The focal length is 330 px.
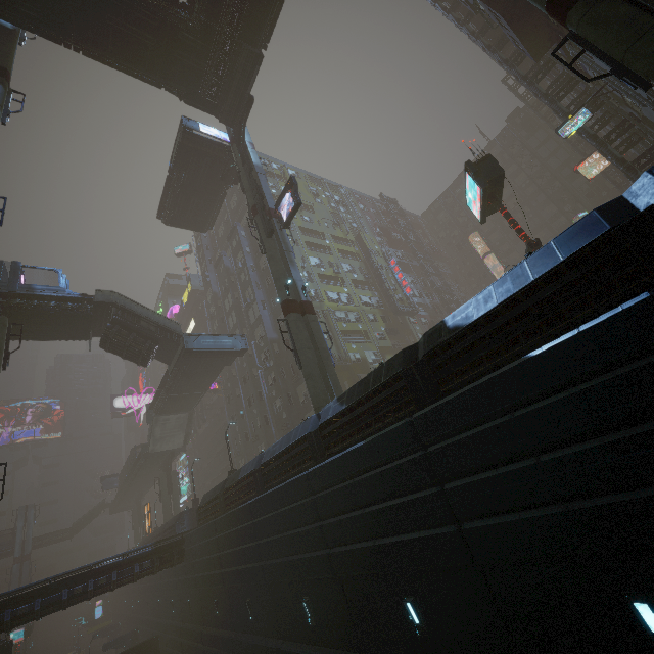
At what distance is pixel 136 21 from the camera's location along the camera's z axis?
21656 millimetres

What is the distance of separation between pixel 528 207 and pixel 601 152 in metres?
39.1

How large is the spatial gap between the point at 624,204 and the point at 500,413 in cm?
500

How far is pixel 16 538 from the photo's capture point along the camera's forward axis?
5672 centimetres

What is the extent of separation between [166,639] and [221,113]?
152 ft

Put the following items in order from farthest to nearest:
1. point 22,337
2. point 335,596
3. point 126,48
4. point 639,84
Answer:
point 22,337
point 126,48
point 335,596
point 639,84

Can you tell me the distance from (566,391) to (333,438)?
8194mm

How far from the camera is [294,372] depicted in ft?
116

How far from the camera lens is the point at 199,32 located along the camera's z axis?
23172 mm

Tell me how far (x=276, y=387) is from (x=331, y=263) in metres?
20.9

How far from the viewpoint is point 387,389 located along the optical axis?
1064 cm

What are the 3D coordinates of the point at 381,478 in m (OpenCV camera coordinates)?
(1.68, 4.67, 10.07)

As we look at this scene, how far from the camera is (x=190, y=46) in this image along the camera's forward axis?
2358 cm

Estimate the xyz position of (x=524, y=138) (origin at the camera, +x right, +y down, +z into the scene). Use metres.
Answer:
(36.73, -35.03, 60.75)

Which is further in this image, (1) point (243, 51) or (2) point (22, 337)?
(2) point (22, 337)

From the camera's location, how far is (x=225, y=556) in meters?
19.4

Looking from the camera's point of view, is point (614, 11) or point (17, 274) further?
point (17, 274)

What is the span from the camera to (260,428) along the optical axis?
37.6 meters

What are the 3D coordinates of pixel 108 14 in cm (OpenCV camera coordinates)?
(-1400, -2003, 2098)

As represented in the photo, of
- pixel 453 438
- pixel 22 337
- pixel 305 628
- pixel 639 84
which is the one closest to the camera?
pixel 453 438

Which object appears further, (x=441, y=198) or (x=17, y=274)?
(x=441, y=198)

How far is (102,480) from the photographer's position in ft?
192

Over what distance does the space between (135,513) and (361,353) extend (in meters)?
56.9
